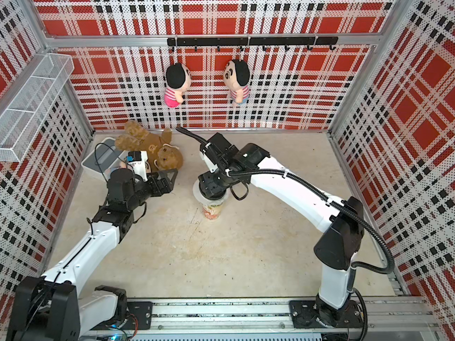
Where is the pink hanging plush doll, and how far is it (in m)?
(179, 78), 0.939 m
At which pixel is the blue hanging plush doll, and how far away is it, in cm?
(236, 72), 93.3 cm
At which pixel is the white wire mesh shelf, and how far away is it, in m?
(50, 73), 0.900 m
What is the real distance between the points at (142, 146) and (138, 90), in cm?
24.9
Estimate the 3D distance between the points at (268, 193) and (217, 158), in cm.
14.1
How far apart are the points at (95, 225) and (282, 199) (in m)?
0.419
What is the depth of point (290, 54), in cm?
98.9
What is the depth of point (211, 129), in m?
1.292
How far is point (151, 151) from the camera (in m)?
1.063
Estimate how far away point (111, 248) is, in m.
0.577
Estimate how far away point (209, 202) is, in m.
0.807
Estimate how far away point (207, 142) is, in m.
0.622
